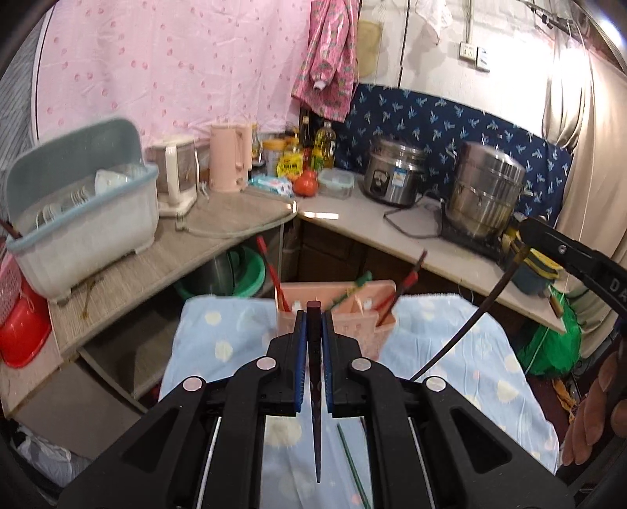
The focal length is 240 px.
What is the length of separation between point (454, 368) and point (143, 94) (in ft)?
3.401

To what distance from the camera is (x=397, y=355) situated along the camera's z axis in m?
0.414

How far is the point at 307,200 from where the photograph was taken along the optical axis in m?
0.891

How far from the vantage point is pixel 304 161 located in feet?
3.552

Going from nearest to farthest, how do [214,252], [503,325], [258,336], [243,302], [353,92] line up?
[258,336]
[243,302]
[214,252]
[503,325]
[353,92]

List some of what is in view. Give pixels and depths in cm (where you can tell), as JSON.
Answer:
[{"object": "pink holder", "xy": [337, 313]}, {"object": "dark chopstick", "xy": [315, 411]}, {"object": "counter", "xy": [392, 231], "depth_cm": 77.9}, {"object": "table", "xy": [463, 352], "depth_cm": 41.2}]

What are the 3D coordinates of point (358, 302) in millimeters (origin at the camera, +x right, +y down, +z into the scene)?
(71, 77, 379)

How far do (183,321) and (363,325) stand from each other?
345 millimetres

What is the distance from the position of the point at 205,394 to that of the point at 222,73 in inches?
38.52

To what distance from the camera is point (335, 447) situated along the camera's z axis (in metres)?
0.269

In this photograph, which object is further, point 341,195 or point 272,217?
point 341,195

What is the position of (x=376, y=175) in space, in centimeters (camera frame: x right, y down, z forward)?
(24.8, -31.7, 91.2)

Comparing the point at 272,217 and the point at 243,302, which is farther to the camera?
the point at 272,217

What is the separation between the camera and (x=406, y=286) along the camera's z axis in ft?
0.957

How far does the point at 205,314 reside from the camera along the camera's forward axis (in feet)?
1.415

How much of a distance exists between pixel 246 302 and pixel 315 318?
1.283 ft

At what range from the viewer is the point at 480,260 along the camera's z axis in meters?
0.709

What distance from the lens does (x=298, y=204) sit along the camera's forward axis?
852mm
